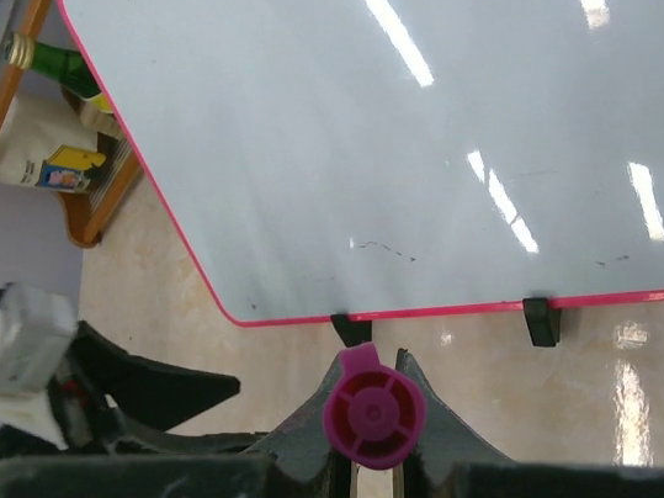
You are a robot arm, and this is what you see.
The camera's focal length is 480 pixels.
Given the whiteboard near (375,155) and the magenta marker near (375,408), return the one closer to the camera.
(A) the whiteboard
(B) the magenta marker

B

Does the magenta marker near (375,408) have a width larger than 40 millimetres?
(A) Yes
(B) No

B

